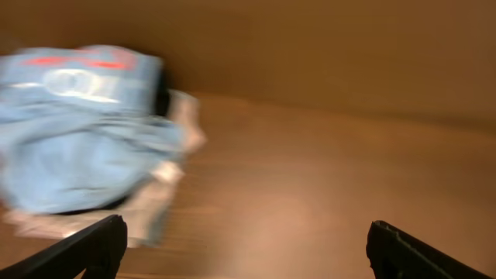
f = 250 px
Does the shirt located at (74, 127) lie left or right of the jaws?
Left.
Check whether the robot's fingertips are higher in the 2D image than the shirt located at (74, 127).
No.
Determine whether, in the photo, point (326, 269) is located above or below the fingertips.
Below.
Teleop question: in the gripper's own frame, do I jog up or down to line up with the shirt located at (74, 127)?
Down.
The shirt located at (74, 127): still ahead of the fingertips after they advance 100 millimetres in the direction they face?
yes
